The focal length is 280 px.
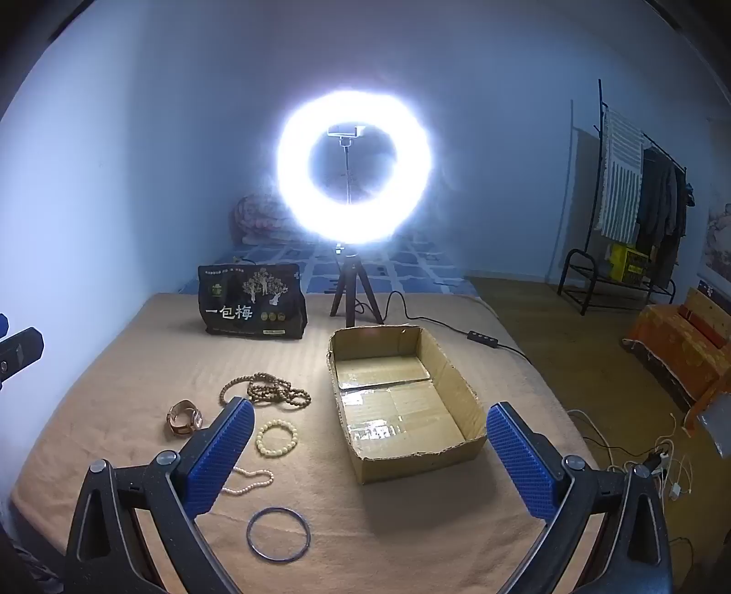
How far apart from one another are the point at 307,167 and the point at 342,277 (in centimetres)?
24.0

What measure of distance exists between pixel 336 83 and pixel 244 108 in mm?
577

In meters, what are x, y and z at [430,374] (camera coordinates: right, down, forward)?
(0.106, 0.096, 0.466)

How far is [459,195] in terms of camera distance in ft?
5.403

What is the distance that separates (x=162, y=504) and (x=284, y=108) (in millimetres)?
1851

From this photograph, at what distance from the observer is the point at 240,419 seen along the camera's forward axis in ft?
0.306

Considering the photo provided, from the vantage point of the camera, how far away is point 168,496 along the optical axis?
0.155ft

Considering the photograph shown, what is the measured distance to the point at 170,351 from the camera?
0.485 metres

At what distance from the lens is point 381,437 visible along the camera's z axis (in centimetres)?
35.4

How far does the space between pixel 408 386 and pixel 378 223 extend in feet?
0.949

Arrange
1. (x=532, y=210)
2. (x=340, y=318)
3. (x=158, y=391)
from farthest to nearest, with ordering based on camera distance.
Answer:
(x=532, y=210) → (x=340, y=318) → (x=158, y=391)

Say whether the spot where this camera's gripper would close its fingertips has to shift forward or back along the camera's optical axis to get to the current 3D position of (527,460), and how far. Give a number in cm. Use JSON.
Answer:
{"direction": "back", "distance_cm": 5.9}

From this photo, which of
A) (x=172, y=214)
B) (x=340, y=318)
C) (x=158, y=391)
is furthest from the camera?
(x=172, y=214)

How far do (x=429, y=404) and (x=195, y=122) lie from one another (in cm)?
117.6

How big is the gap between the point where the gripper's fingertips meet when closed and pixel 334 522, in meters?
0.225

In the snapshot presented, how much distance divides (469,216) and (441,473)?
1762mm

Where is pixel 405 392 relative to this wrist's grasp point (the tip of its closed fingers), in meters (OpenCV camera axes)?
(0.057, 0.082, 0.304)

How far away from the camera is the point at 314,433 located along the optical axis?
0.359m

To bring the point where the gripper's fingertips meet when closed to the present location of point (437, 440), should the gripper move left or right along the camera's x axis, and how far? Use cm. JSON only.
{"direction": "right", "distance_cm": 9.2}

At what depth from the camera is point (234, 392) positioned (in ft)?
1.359

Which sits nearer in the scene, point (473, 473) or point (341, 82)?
point (473, 473)

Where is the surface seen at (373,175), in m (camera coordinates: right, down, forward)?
(0.009, -0.251, 0.451)

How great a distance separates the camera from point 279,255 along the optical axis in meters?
1.101

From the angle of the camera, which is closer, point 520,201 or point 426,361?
point 426,361

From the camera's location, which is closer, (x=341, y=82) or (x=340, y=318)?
(x=340, y=318)

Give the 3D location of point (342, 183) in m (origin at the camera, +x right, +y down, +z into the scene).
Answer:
(-0.046, -0.244, 0.470)

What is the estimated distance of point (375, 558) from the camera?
0.210 meters
